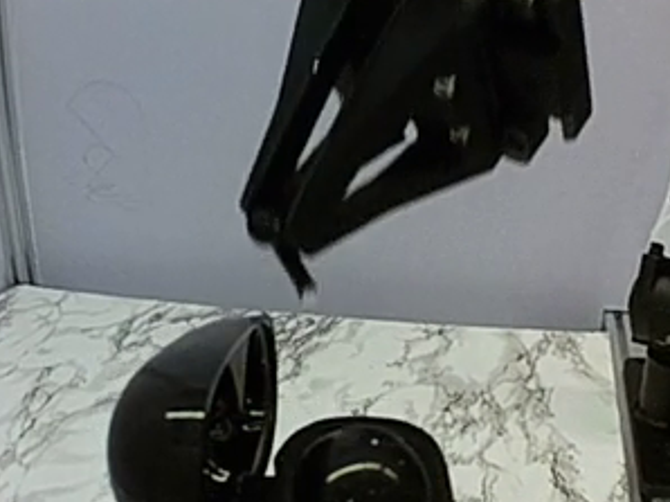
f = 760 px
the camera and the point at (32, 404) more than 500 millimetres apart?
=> Yes
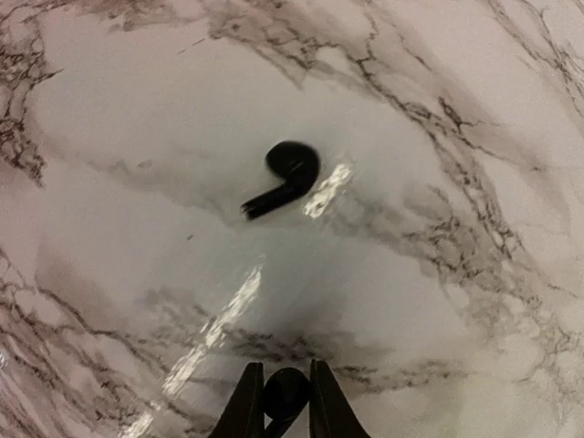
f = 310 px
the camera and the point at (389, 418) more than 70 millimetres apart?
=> Yes
